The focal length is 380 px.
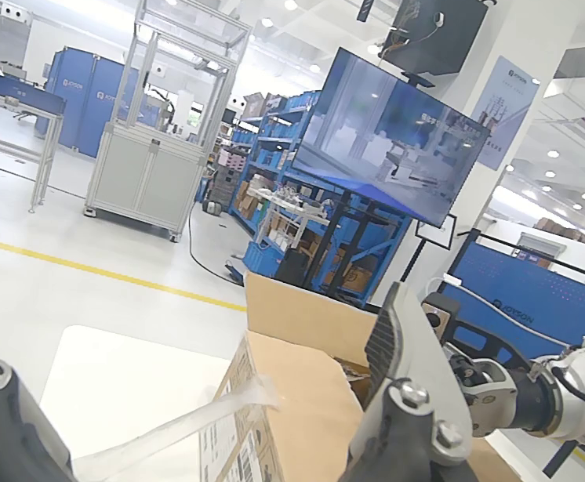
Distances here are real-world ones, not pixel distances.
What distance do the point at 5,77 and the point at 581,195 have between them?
7.900 m

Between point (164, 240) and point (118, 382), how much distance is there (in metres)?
3.167

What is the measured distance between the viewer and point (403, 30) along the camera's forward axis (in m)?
3.980

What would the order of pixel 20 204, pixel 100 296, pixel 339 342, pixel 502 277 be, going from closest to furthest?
pixel 339 342 → pixel 100 296 → pixel 20 204 → pixel 502 277

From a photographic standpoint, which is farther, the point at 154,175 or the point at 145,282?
the point at 154,175

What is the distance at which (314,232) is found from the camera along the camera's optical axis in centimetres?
355.8

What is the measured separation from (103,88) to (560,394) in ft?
23.447

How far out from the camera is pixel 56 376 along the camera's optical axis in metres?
0.427

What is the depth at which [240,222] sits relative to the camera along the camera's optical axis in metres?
6.277

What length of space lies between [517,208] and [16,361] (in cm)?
722.8

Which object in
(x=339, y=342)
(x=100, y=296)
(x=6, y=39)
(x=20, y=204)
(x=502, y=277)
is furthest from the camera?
(x=6, y=39)

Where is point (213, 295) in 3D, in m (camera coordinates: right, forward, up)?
(-0.567, 2.685, -0.393)

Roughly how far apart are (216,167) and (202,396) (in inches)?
262.39

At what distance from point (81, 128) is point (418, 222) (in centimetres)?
562.9

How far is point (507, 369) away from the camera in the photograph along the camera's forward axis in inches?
16.25

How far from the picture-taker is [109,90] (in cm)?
602.6

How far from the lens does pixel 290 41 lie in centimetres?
741.9

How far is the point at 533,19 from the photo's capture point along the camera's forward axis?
12.699 feet

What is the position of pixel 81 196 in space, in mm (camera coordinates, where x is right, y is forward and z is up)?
(-2282, 3776, 515)

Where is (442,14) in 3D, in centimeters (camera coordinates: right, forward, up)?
(132.6, 377.1, 202.5)

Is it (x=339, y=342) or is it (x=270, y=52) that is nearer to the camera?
(x=339, y=342)

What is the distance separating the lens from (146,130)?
3.234m

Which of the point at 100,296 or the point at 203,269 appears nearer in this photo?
the point at 100,296
